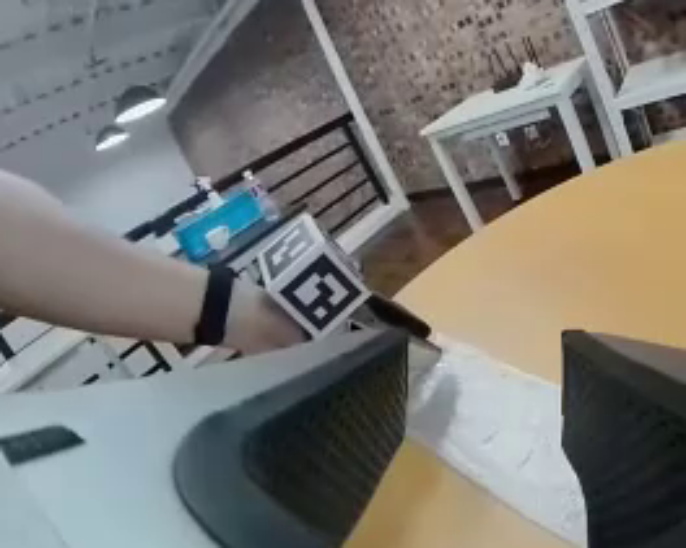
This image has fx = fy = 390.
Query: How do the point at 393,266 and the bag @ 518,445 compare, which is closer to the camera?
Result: bag @ 518,445
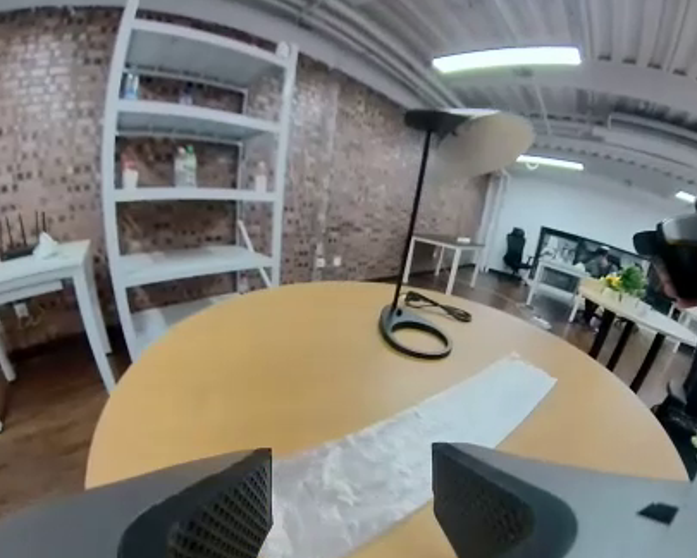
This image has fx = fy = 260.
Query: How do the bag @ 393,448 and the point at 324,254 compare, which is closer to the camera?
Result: bag @ 393,448
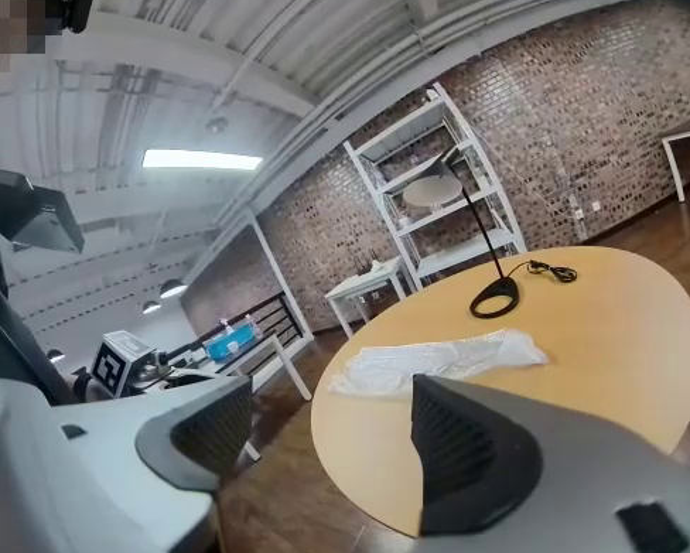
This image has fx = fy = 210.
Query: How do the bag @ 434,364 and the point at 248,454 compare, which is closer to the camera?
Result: bag @ 434,364
